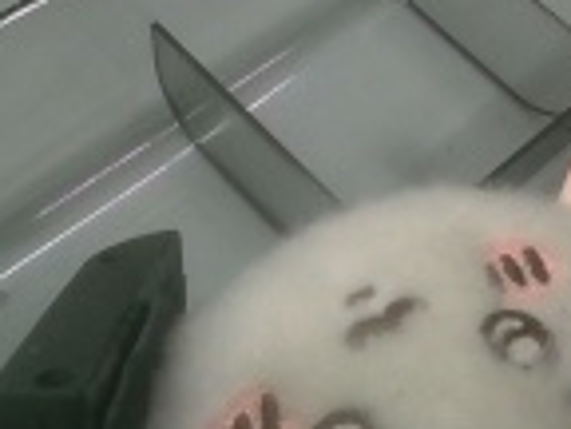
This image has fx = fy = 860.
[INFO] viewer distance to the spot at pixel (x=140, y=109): 170 millimetres
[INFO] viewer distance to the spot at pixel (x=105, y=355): 72 millimetres
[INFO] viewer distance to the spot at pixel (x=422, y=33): 187 millimetres
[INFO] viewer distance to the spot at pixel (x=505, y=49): 176 millimetres
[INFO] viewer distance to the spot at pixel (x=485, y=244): 80 millimetres
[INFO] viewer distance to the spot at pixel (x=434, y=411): 68 millimetres
